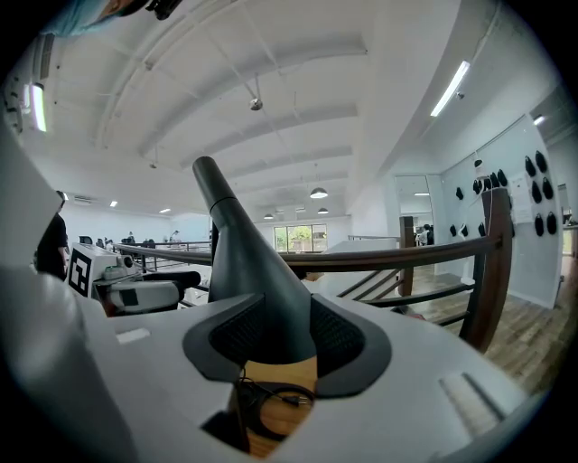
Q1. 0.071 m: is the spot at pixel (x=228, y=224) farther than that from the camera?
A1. yes

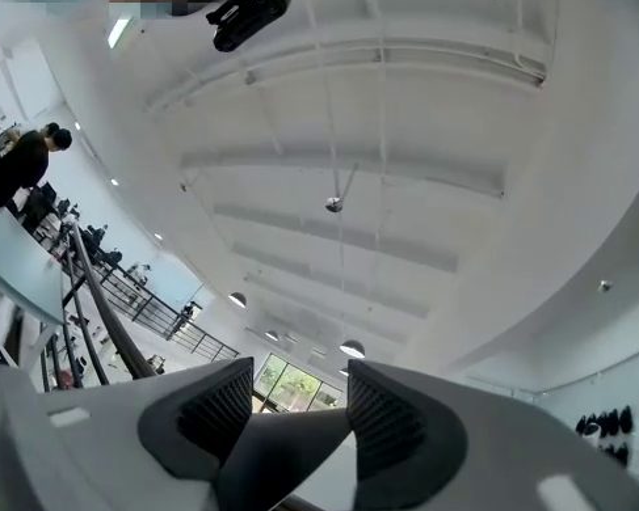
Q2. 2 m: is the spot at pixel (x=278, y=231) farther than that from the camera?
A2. yes

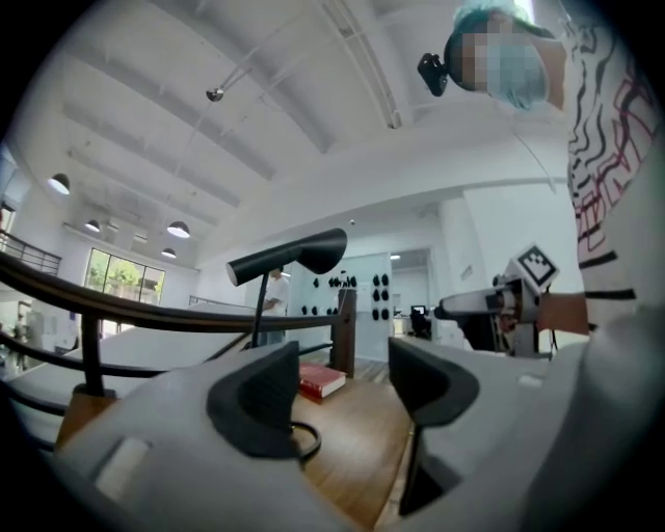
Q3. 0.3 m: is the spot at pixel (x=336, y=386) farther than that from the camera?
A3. yes

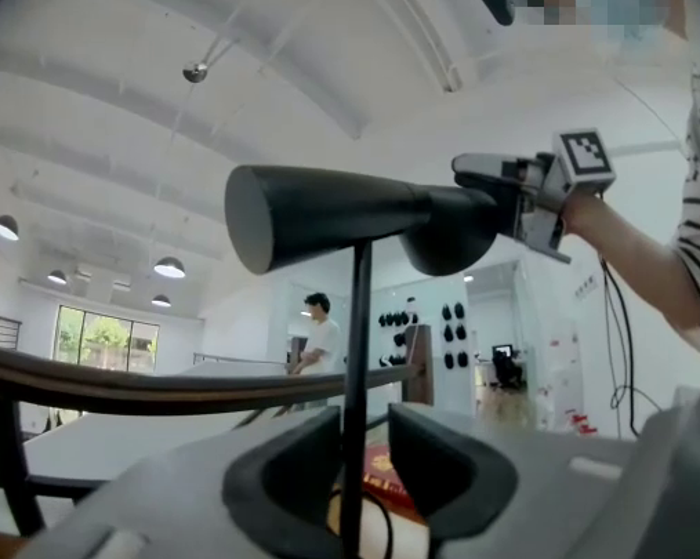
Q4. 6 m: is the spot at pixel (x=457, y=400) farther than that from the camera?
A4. no

